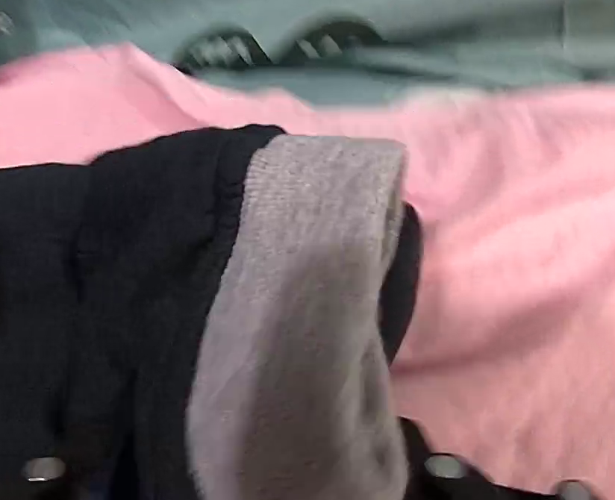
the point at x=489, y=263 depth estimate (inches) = 7.3
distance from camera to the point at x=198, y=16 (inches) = 12.5
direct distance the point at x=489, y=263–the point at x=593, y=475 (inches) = 3.8
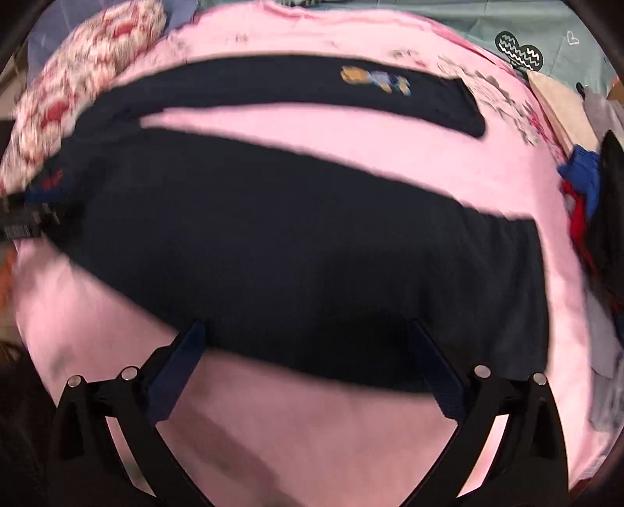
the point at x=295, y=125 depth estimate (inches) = 7.2
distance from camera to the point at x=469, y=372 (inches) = 2.5
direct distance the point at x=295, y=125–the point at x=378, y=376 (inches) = 7.6
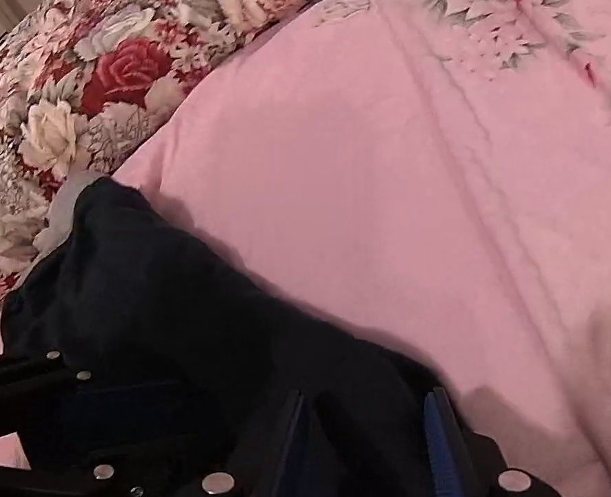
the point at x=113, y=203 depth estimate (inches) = 9.1
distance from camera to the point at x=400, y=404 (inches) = 4.7
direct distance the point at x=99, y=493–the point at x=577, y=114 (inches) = 9.9
